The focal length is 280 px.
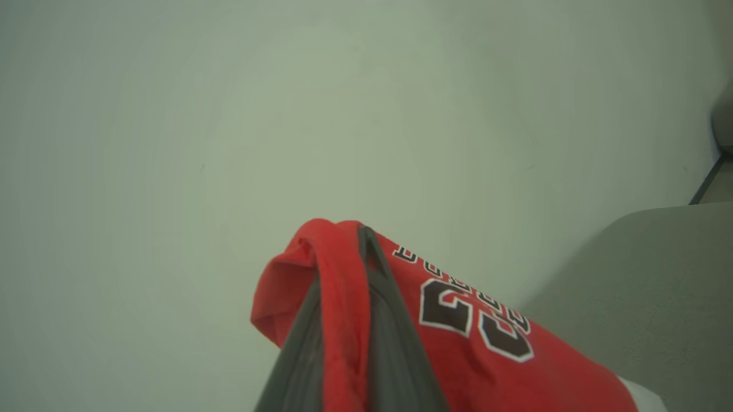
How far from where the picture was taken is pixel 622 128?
657 mm

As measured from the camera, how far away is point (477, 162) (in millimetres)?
535

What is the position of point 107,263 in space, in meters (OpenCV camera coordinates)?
(-0.355, 0.049, 0.375)

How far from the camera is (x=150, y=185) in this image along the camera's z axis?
39.5cm

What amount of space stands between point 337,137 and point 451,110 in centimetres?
22.1

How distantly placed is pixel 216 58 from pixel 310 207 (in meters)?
0.263

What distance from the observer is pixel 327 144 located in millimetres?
459

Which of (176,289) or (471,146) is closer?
(176,289)

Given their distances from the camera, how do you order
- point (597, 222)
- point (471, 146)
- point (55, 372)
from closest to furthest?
point (55, 372)
point (471, 146)
point (597, 222)

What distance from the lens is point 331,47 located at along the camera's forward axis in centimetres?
46.5

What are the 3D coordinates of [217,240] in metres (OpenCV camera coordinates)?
(-0.220, 0.018, 0.414)

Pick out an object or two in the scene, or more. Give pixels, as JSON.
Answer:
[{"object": "seat", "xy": [659, 285]}, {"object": "clothing", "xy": [475, 343]}]

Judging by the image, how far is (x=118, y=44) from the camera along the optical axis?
0.379 meters

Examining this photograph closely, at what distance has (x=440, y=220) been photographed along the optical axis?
20.74 inches

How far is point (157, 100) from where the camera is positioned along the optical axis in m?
0.396

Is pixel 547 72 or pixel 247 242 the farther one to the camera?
pixel 547 72

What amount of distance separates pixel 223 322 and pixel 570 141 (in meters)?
0.754

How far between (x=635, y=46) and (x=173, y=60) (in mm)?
983
